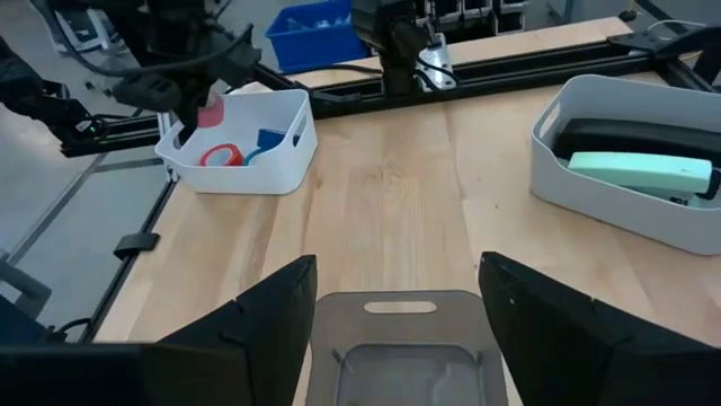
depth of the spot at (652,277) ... 326 mm
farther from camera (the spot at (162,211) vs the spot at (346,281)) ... The spot at (162,211)
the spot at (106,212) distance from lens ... 1943 mm
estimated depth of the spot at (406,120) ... 558 mm
